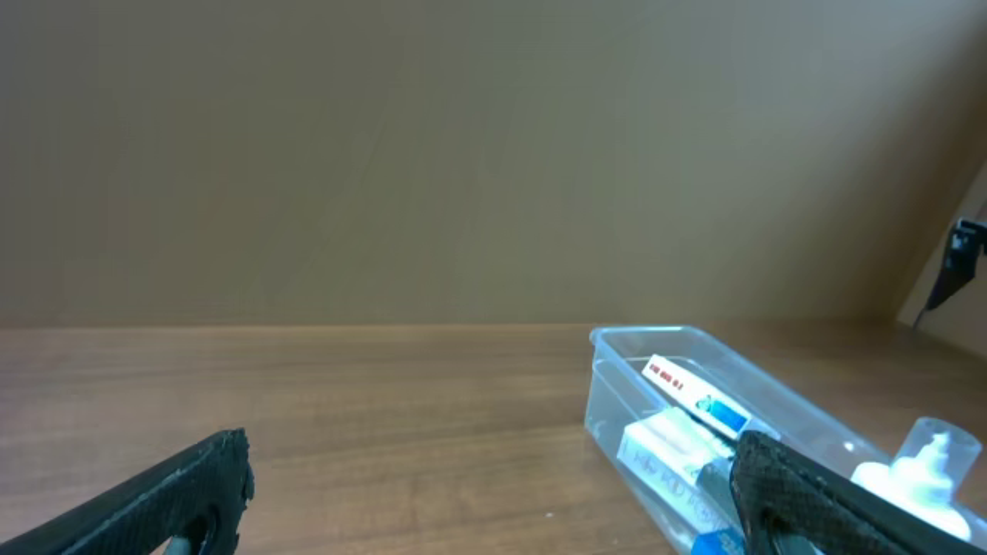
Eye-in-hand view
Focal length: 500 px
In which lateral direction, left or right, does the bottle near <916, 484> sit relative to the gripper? Right
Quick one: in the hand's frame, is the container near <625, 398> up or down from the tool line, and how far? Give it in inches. 8.1 inches down
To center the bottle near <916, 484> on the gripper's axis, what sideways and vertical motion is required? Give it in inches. 10.0 inches right, then 6.7 inches down
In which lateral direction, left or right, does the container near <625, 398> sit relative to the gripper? Right
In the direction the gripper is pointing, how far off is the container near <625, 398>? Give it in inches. 10.5 inches
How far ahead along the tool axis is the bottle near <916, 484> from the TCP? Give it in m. 0.143 meters
